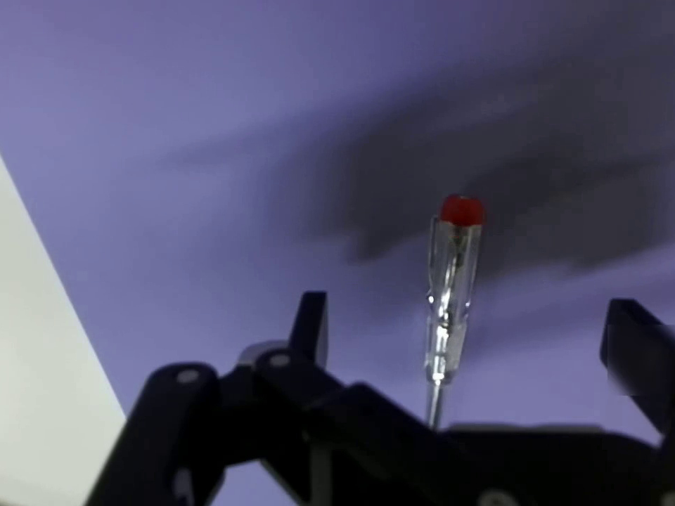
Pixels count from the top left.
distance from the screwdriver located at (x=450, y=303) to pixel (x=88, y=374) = 0.154 metres.
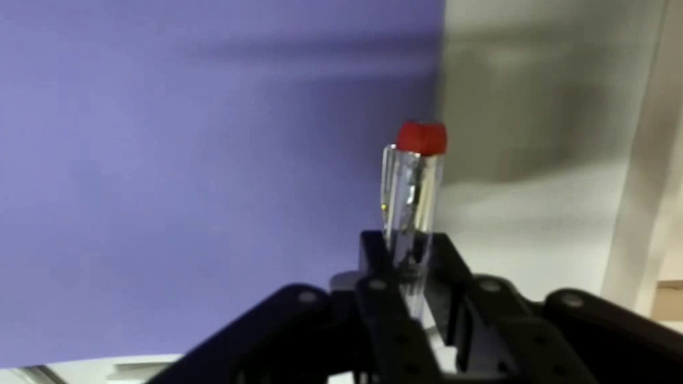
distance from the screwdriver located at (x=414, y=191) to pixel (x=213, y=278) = 0.119 metres.
